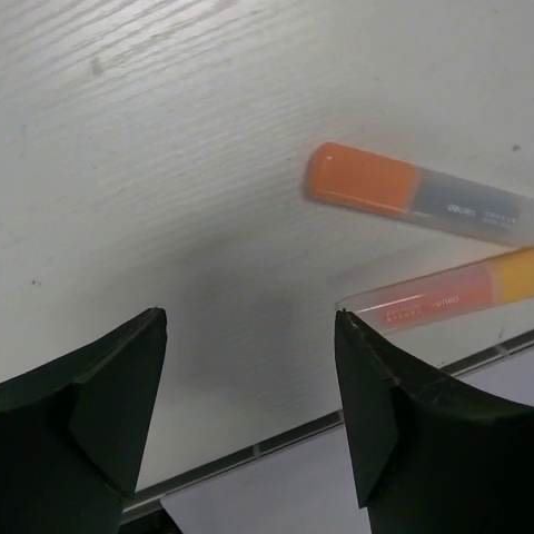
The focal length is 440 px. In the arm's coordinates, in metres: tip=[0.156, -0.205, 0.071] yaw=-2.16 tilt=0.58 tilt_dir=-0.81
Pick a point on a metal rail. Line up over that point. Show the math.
Metal rail: at (250, 451)
Spot straight below the gripper: (235, 265)
Gap right in the picture ≈ 0.006 m
Gap up in the picture ≈ -0.113 m
Picture right, in the arm's axes = (cos(yaw), sin(yaw)) = (cos(-2.16), sin(-2.16)) = (-0.556, -0.831)
Picture up, in the arm's axes = (-sin(yaw), cos(yaw)) = (0.831, -0.556)
Move = gap right * picture right + gap up * picture up = 0.006 * (-0.556, -0.831) + (-0.113) * (0.831, -0.556) = (-0.097, 0.058) m
Target = tip + move = (0.156, -0.205) + (-0.097, 0.058) = (0.059, -0.147) m
Length of the move = sqrt((-0.097)^2 + 0.058^2) = 0.113 m
Already lined up (within 0.02 m)? 0.113 >= 0.02, so no
